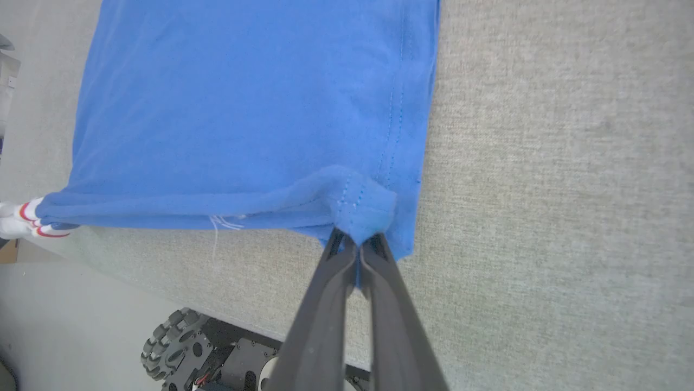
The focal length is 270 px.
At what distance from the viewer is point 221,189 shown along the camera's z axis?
0.587 ft

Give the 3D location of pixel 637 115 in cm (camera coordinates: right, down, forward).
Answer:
(12.2, -3.3, 10.8)

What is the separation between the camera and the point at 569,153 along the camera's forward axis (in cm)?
11.9

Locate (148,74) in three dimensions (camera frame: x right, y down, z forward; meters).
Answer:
(-0.164, -0.098, 0.213)

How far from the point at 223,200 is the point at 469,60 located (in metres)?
0.16

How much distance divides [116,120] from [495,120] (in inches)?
11.50

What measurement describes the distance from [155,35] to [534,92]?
273mm

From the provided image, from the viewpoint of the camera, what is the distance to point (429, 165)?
0.14 m

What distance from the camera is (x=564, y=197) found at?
0.12 meters

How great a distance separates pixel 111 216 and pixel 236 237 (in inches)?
4.41

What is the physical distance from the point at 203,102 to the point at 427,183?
0.17 metres

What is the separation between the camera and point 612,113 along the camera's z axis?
0.366ft

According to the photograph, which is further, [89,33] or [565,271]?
[89,33]

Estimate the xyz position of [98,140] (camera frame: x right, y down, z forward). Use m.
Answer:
(-0.226, -0.049, 0.233)

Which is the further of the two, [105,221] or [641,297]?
[105,221]

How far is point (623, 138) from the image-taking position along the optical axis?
110 mm

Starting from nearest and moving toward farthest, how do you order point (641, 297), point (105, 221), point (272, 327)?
point (641, 297), point (272, 327), point (105, 221)

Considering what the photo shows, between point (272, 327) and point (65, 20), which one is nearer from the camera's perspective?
point (272, 327)

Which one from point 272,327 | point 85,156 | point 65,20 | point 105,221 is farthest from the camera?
point 65,20

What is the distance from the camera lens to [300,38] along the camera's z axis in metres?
0.16

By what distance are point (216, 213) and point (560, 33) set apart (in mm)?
208

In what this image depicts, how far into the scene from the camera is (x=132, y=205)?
0.19 metres

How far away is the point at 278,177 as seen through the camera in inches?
6.53
